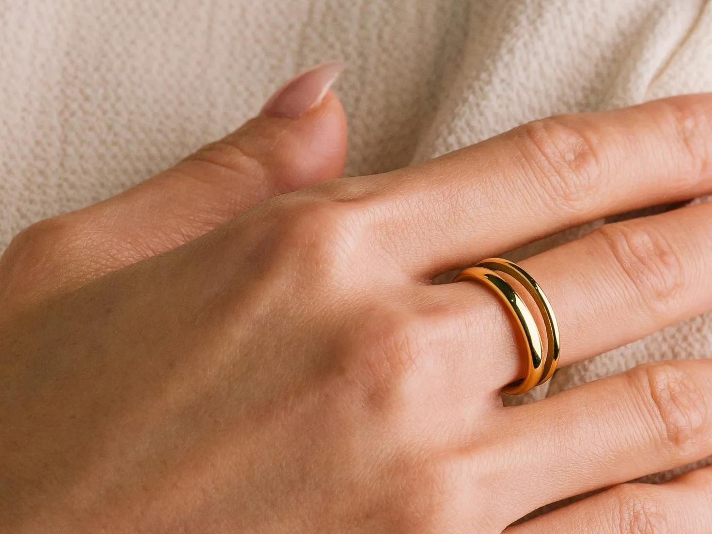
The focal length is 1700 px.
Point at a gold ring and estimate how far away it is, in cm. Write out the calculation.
Location: (521, 319)
Endpoints: (495, 258), (548, 379)
Span in pixels = sqrt((548 - 495)**2 + (379 - 258)**2) = 132 px
True span ~ 1.9 cm
Distance from the camera = focal length * true span / span in pixels = 1700 * 1.9 / 132 = 24.5 cm
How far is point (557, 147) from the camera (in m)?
0.253
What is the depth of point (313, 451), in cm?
23.2
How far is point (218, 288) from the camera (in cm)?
23.9
